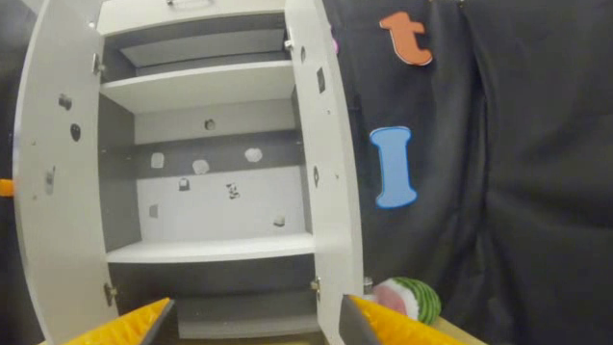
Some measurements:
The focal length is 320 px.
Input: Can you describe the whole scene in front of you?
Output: I see an open white cabinet with empty shelves and grey interior panels, with small dark and pale marks on it. To its right, an orange letter t and a blue letter I are on black cloth, with a round green, white and reddish object lower down. Two yellow-orange gripper fingers reach in from the bottom edge.
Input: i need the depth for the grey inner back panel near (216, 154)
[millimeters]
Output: roughly 898 millimetres
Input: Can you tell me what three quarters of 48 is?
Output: It is 36
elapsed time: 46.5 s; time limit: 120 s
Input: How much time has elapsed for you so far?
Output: 46.5 seconds
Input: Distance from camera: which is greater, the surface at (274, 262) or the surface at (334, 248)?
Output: the surface at (274, 262)
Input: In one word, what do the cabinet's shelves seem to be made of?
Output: Wood
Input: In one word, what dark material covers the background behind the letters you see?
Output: Fabric
